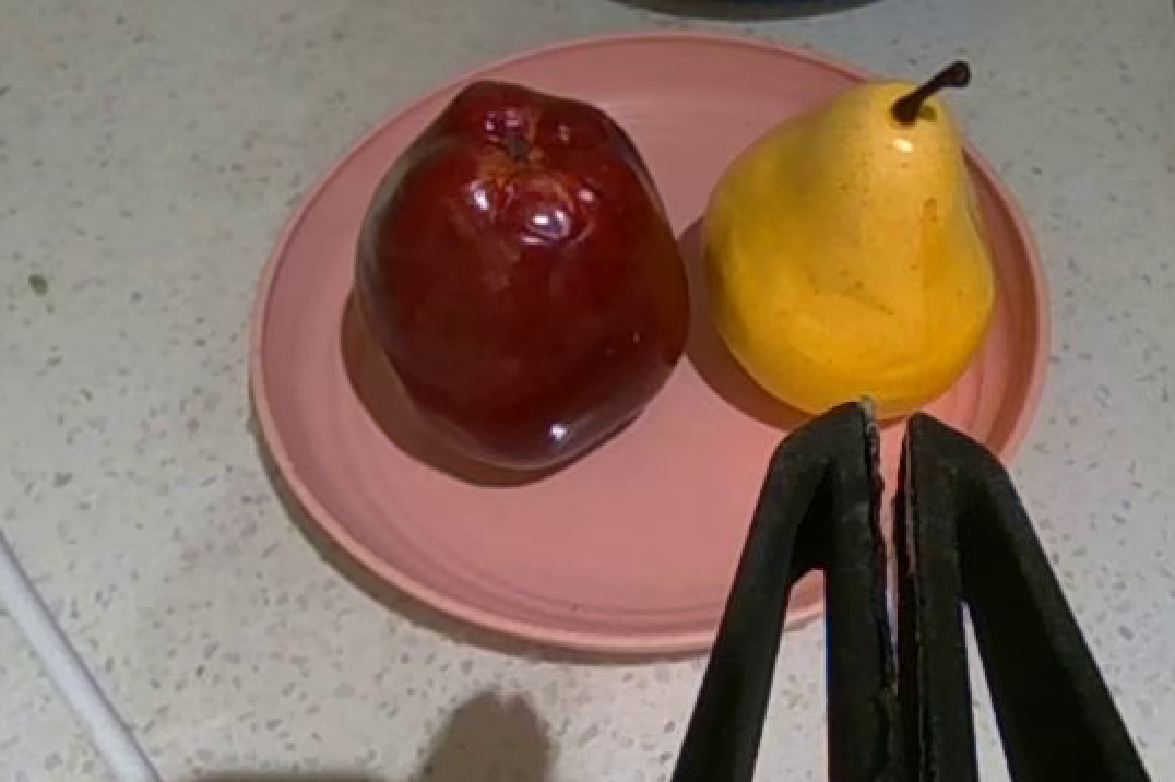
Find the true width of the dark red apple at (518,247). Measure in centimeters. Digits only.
7.2

